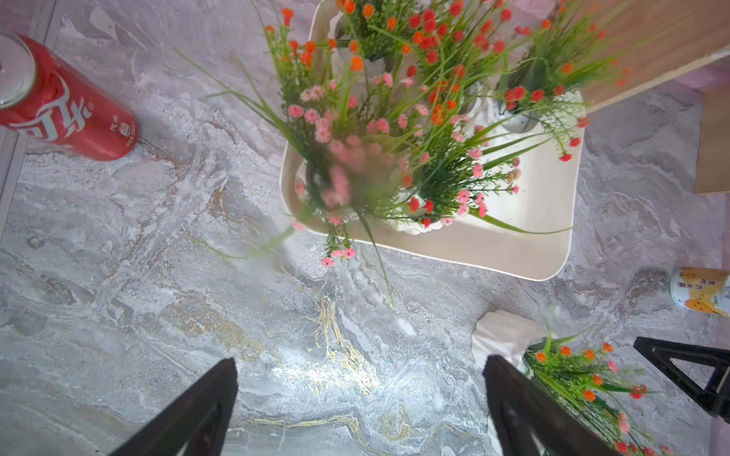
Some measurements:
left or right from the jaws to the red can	left
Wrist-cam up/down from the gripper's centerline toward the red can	up
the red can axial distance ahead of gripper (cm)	14.9
